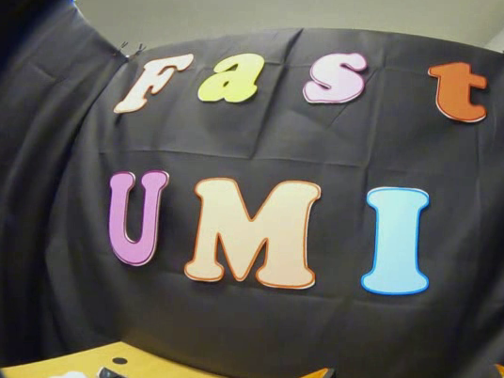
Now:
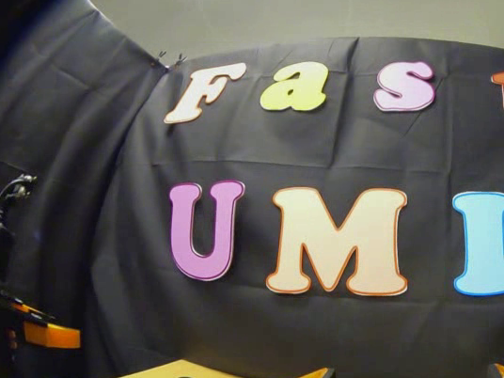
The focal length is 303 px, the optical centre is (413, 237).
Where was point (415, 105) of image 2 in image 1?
[342, 97]
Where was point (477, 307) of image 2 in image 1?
[385, 306]
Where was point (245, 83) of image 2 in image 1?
[189, 74]
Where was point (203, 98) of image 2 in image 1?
[150, 88]
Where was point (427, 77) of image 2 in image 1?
[359, 69]
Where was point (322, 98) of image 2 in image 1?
[253, 89]
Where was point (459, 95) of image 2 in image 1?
[390, 87]
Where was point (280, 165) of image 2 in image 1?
[206, 155]
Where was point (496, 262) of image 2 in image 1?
[405, 261]
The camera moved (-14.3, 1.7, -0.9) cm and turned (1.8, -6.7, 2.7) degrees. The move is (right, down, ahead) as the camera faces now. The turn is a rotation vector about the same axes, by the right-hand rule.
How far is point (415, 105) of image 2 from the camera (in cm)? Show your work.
Same point in image 1: (342, 97)
Lens distortion: too large to triangulate
Depth by eye ≈ 84.8 cm
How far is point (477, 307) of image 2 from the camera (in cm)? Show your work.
Same point in image 1: (385, 306)
Lens distortion: too large to triangulate
Depth by eye ≈ 74.9 cm
